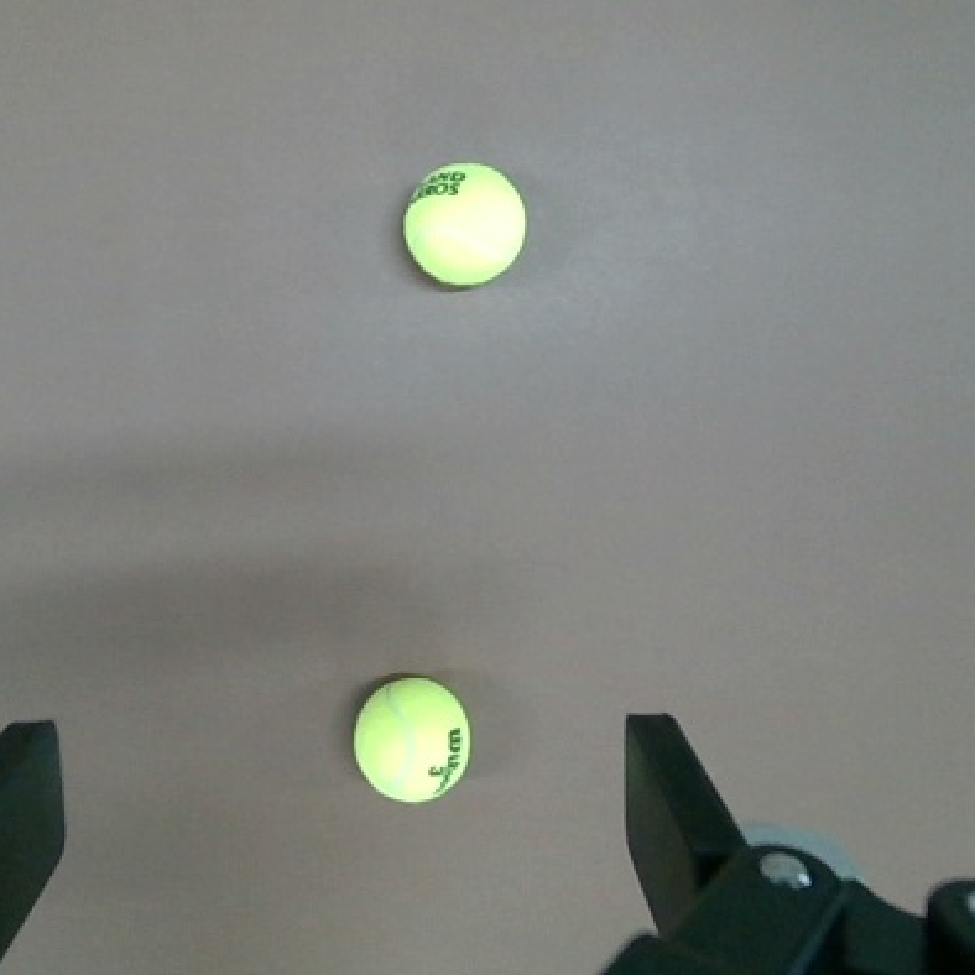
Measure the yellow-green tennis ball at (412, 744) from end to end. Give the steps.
Real size ≈ 6.5 cm
Edges: (412, 679), (412, 803)
Apparent size = 803 − 679 = 124 px
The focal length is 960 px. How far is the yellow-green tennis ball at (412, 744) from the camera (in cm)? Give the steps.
Distance = focal length × real size / apparent size = 960 × 6.5 / 124 = 50.3 cm
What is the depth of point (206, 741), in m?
0.578
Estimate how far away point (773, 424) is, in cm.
57.3
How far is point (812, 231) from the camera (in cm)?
56.8
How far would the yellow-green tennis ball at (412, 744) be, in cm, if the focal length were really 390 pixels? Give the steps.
Distance = focal length × real size / apparent size = 390 × 6.5 / 124 = 20.4 cm
